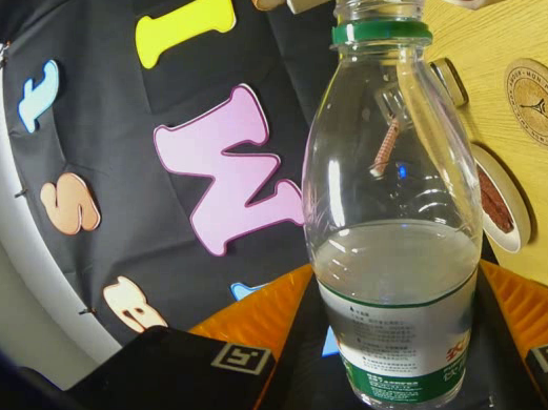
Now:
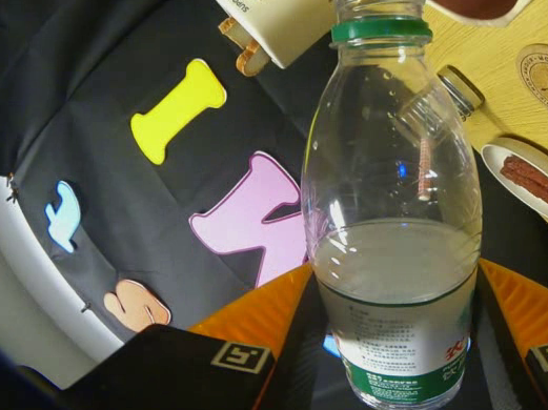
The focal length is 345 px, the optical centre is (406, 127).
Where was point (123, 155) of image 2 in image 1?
[118, 51]
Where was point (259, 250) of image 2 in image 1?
[208, 179]
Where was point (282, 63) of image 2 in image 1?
[295, 9]
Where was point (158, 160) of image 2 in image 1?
[148, 64]
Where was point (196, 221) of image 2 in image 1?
[160, 133]
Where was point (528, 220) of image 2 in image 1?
hidden
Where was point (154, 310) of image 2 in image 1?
[85, 211]
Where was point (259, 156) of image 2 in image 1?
[242, 88]
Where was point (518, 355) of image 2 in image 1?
on the gripper
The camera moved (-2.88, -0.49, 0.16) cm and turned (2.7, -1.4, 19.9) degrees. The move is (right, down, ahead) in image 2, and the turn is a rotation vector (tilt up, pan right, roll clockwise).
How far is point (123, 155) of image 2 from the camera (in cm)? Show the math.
Same point in image 1: (118, 51)
Lens distortion: too large to triangulate
Estimated depth ≈ 67.0 cm
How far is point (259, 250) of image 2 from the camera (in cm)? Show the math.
Same point in image 1: (208, 179)
Lens distortion: too large to triangulate
Estimated depth ≈ 64.6 cm
